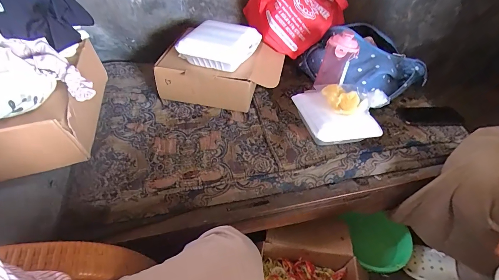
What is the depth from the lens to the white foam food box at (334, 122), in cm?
71.8
